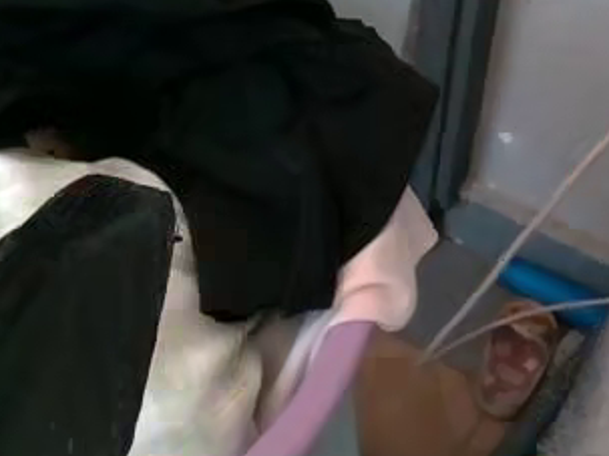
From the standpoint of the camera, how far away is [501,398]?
3.104 feet

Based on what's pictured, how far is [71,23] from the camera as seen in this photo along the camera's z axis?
35.4cm

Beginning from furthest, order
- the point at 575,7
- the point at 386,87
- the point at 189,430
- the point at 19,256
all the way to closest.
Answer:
the point at 575,7 > the point at 386,87 > the point at 189,430 > the point at 19,256

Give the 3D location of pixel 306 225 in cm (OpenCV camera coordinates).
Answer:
(0.1, -0.1, 32.3)

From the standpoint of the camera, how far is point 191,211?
0.365 metres

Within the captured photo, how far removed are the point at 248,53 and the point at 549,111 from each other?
64.1 centimetres

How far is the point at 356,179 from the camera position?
33.9cm

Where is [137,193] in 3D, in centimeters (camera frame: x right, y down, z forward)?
(-2.0, -0.4, 10.0)

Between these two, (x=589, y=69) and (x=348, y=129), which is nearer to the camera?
(x=348, y=129)

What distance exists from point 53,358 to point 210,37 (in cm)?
31.0

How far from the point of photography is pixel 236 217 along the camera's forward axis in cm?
35.8

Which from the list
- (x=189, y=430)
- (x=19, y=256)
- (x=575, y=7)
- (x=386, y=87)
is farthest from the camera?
(x=575, y=7)

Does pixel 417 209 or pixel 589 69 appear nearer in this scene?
pixel 417 209

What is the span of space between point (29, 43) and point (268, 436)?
0.216 m

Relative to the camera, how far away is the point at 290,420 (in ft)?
0.894

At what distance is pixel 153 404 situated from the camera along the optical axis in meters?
0.293

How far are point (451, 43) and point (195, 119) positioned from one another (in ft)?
1.913

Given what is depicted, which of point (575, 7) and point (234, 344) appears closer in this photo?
point (234, 344)

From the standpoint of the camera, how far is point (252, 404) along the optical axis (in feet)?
1.000

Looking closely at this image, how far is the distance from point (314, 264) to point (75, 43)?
0.156 meters

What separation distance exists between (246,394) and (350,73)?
15.3cm

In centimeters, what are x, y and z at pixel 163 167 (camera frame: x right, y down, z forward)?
(-6.6, -2.9, 39.5)

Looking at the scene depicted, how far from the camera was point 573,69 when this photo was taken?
88.9 centimetres
